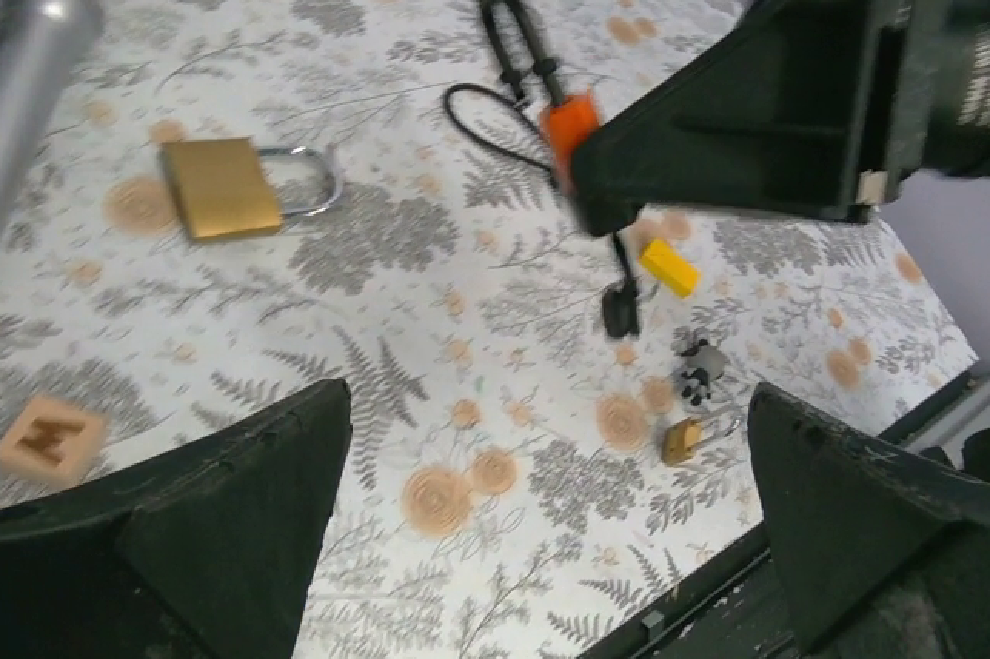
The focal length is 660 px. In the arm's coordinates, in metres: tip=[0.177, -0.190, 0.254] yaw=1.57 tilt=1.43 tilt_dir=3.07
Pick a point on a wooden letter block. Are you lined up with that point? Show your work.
Wooden letter block: pixel (53, 442)
Spot straight below the gripper: (329, 568)
Gap right in the picture ~ -0.130 m
Gap up in the picture ~ 0.036 m
Picture right, in the arm's axes = (cos(yaw), sin(yaw)) = (cos(1.57), sin(1.57)) = (0.001, 1.000)
Picture up, in the arm's axes = (-sin(yaw), cos(yaw)) = (-1.000, 0.001)
Move = gap right * picture right + gap up * picture up = -0.130 * (0.001, 1.000) + 0.036 * (-1.000, 0.001) = (-0.036, -0.130) m
New position = tip + move = (0.177, -0.190) + (-0.036, -0.130) = (0.141, -0.320) m
Distance to move = sqrt((-0.036)**2 + (-0.130)**2) = 0.135 m
Lined up (within 0.02 m)? 0.135 >= 0.02, so no
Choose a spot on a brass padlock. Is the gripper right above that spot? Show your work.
Brass padlock: pixel (225, 197)
Spot straight below the gripper: (329, 568)
Gap right in the picture ~ -0.097 m
Gap up in the picture ~ 0.194 m
Picture right, in the arm's axes = (cos(yaw), sin(yaw)) = (cos(1.57), sin(1.57)) = (0.001, 1.000)
Picture up, in the arm's axes = (-sin(yaw), cos(yaw)) = (-1.000, 0.001)
Move = gap right * picture right + gap up * picture up = -0.097 * (0.001, 1.000) + 0.194 * (-1.000, 0.001) = (-0.194, -0.097) m
New position = tip + move = (0.177, -0.190) + (-0.194, -0.097) = (-0.017, -0.287) m
Distance to move = sqrt((-0.194)**2 + (-0.097)**2) = 0.217 m
Lined up (within 0.02 m)? 0.217 >= 0.02, so no
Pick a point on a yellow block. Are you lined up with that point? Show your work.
Yellow block: pixel (665, 265)
Spot straight below the gripper: (329, 568)
Gap right in the picture ~ 0.222 m
Gap up in the picture ~ 0.249 m
Picture right, in the arm's axes = (cos(yaw), sin(yaw)) = (cos(1.57), sin(1.57)) = (0.001, 1.000)
Picture up, in the arm's axes = (-sin(yaw), cos(yaw)) = (-1.000, 0.001)
Move = gap right * picture right + gap up * picture up = 0.222 * (0.001, 1.000) + 0.249 * (-1.000, 0.001) = (-0.249, 0.222) m
New position = tip + move = (0.177, -0.190) + (-0.249, 0.222) = (-0.072, 0.032) m
Distance to move = sqrt((-0.249)**2 + 0.222**2) = 0.334 m
Lined up (within 0.02 m)? 0.334 >= 0.02, so no
